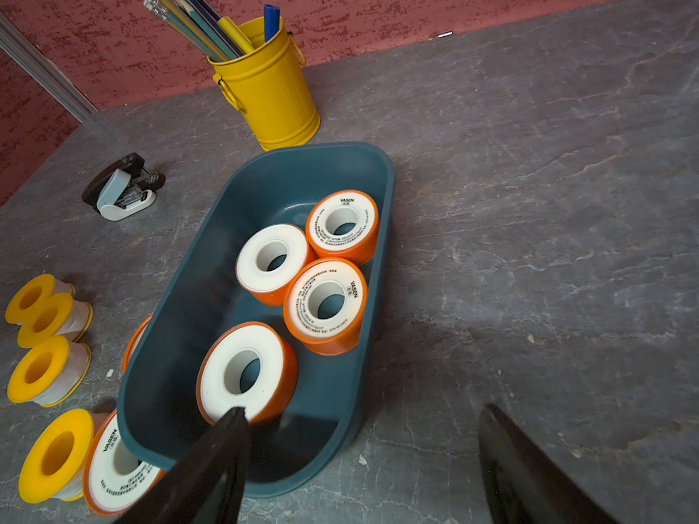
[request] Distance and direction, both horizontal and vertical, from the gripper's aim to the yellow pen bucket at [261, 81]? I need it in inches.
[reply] left: 4.4, up: 4.1
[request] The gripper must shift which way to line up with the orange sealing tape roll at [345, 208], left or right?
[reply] left
